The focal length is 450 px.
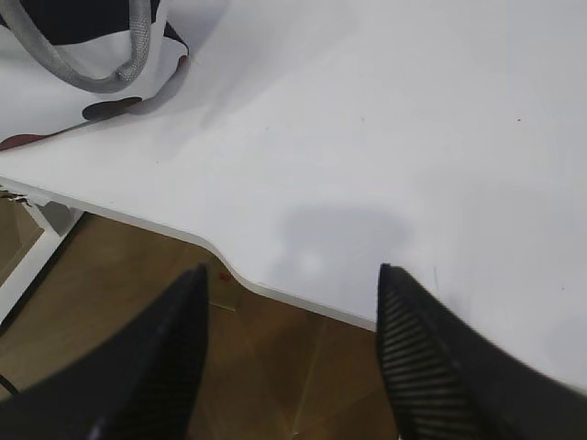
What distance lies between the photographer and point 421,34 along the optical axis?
0.526 meters

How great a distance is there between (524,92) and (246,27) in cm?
31.2

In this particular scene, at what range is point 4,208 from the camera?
1331 mm

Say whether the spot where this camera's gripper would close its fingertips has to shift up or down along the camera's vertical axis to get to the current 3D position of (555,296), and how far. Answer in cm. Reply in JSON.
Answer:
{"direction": "down", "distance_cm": 4.4}

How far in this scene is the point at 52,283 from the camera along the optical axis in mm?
1228

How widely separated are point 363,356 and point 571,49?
0.880m

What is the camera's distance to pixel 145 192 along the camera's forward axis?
1.262ft

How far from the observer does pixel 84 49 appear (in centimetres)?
36.7

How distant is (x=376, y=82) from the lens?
47.6 cm

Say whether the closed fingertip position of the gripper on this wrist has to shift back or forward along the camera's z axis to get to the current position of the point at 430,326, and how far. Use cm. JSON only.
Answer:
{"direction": "back", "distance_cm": 3.4}

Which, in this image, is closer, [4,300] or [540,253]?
[540,253]

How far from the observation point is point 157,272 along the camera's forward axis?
1266 millimetres

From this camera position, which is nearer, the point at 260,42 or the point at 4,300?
the point at 260,42

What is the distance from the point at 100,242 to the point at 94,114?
3.223 ft

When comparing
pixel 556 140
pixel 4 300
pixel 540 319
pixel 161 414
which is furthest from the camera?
pixel 4 300

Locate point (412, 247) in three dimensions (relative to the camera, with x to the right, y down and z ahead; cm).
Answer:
(9.4, 3.5, 36.1)

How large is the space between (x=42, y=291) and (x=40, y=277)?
0.146 feet

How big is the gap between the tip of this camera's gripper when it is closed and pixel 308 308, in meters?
0.227

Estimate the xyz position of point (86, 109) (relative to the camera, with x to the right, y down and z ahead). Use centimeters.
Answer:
(-19.1, -8.6, 41.4)

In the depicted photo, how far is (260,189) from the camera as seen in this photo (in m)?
0.391

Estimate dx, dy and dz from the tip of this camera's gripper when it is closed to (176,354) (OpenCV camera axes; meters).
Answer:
(-0.023, 0.005, -0.030)

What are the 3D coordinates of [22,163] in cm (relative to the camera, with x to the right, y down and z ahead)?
(-24.2, -3.5, 40.2)

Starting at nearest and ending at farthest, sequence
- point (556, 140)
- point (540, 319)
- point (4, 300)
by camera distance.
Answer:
point (540, 319)
point (556, 140)
point (4, 300)

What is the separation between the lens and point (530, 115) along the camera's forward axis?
0.452 meters

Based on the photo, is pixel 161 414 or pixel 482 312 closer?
pixel 161 414

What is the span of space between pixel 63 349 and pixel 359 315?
104.5cm

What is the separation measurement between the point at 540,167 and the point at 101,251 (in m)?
1.189
